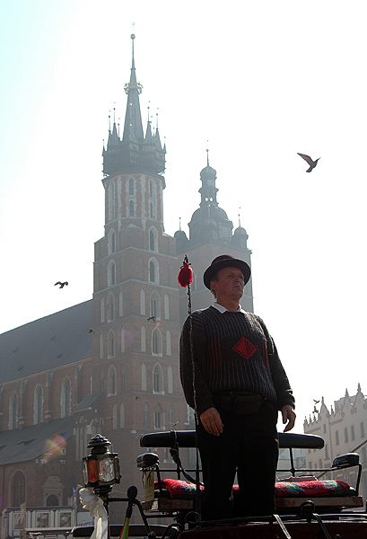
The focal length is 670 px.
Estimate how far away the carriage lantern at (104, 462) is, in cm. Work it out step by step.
Edges: (99, 434), (99, 490)
True span ≈ 30.3 cm
Span in the image = 490 - 434 = 56 px
Depth = focal length * true span / span in the image = 670 * 30.3 / 56 = 362.5 cm
